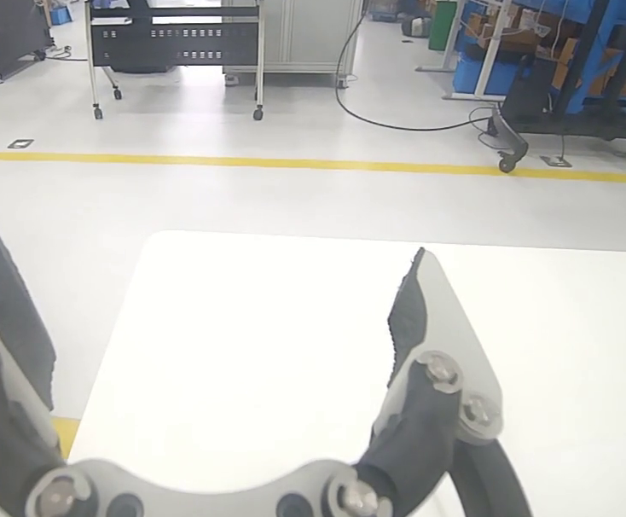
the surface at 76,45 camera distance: 3.46 metres
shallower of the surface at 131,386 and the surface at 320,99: the surface at 131,386
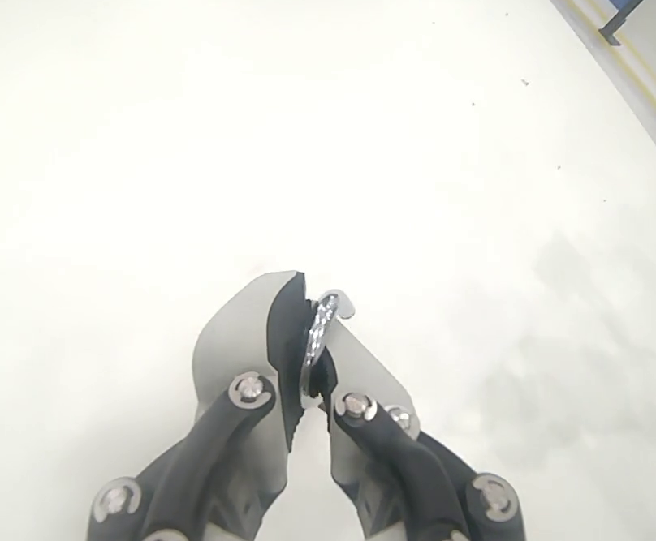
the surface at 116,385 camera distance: 0.16 metres
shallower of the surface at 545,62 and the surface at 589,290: the surface at 589,290
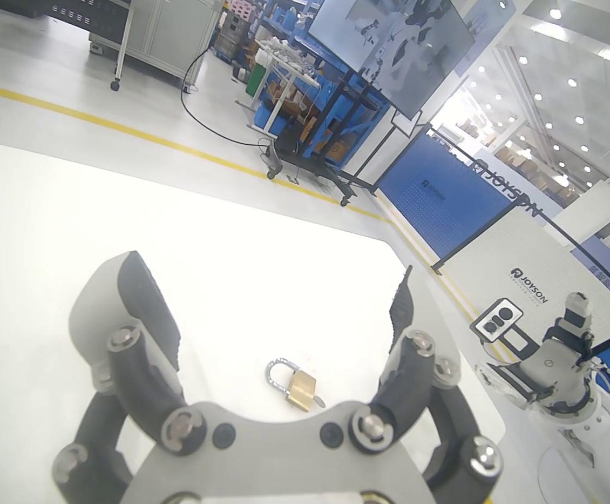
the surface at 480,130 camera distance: 5.32 metres
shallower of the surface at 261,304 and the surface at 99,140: the surface at 261,304
